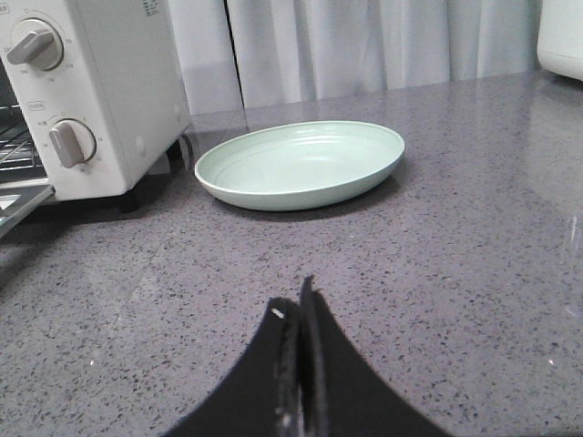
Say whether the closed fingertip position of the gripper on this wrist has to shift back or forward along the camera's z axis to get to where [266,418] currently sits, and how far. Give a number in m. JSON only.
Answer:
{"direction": "back", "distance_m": 0.052}

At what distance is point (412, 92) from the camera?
70.5 cm

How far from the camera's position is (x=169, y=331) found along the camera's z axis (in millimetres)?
255

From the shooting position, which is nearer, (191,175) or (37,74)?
(37,74)

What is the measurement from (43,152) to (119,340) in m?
0.197

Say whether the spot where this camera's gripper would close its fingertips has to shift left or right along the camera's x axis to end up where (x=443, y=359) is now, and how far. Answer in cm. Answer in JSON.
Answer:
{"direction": "right", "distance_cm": 6.9}

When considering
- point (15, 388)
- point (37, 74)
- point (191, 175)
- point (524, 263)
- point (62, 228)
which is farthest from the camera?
point (191, 175)

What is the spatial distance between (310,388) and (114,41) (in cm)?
37.8

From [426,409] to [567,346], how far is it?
7.6 centimetres

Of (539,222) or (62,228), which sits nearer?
(539,222)

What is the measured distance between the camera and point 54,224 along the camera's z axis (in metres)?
0.415

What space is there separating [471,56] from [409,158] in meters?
0.373

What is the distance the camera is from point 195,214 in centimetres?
39.4

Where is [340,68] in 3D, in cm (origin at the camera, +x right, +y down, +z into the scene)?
(8.3, -22.4, 72.5)

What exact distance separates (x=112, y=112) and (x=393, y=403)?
0.356 metres

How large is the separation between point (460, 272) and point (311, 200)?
0.401 feet

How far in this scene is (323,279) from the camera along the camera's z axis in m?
0.281

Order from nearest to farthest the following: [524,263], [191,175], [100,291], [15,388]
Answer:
[15,388] < [524,263] < [100,291] < [191,175]

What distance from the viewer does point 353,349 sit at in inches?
3.38

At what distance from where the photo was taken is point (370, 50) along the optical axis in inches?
28.17

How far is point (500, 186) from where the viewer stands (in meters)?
0.366

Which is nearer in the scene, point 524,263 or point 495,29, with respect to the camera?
point 524,263

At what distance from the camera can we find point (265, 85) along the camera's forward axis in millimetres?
744

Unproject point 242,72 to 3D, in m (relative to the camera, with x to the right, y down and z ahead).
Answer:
(-0.075, -0.220, 0.731)

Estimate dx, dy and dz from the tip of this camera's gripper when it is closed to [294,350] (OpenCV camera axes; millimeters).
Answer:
(-2, -4, -27)

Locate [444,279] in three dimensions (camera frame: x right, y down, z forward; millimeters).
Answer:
(92, 42, 265)

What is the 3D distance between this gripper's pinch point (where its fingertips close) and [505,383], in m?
0.127
